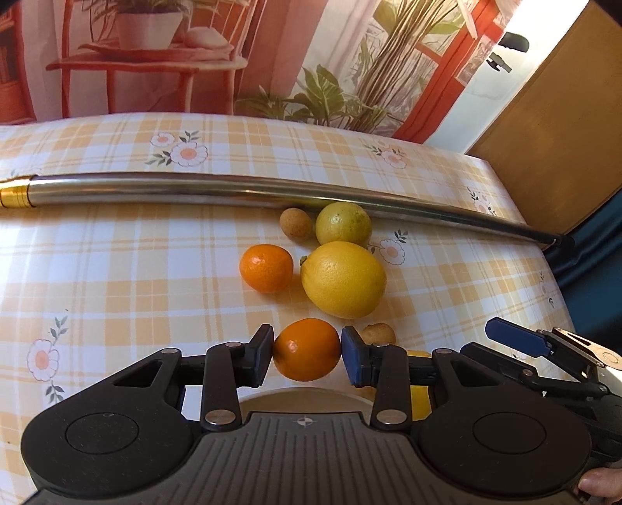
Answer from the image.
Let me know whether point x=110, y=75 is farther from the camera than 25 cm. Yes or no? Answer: Yes
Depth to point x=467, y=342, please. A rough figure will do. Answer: 26 cm
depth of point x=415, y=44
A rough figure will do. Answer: 45 cm
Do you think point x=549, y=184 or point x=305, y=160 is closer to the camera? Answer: Point x=305, y=160
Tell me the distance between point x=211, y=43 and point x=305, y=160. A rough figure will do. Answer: 38 cm
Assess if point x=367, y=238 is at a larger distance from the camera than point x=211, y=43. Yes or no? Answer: No
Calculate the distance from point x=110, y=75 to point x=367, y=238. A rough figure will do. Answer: 63 cm
